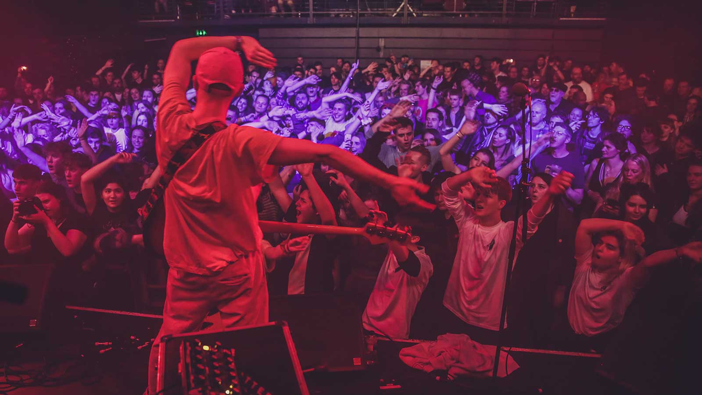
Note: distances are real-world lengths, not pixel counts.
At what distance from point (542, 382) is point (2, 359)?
3.90m

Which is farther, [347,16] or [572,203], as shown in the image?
[347,16]

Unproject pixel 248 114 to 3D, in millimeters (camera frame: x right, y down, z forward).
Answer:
(-1406, -1137, 6387)

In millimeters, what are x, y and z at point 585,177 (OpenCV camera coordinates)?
(2304, -196, 4582)

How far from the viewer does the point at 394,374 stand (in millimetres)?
3312

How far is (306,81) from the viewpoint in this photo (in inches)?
272

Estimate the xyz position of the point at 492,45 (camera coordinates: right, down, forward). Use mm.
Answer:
(3055, -3273, 10086)

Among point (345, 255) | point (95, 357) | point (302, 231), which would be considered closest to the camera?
point (302, 231)

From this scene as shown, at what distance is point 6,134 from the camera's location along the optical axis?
241 inches

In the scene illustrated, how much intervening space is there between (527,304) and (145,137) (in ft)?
14.4

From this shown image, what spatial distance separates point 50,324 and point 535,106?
5.04 meters

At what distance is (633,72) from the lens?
30.7 feet

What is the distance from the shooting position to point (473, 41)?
1015cm

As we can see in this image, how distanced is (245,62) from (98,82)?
3178mm

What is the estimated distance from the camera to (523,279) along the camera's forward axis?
386cm

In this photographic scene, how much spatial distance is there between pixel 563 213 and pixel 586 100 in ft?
10.2

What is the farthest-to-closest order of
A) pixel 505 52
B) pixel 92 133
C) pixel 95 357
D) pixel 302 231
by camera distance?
pixel 505 52
pixel 92 133
pixel 95 357
pixel 302 231

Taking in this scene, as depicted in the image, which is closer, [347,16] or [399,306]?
[399,306]

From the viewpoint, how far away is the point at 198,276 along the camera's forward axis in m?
2.03

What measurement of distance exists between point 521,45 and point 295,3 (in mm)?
5161

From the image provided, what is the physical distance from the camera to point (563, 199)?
14.1 ft

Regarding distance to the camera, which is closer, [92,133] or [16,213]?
[16,213]

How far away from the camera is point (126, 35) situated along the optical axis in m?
10.0
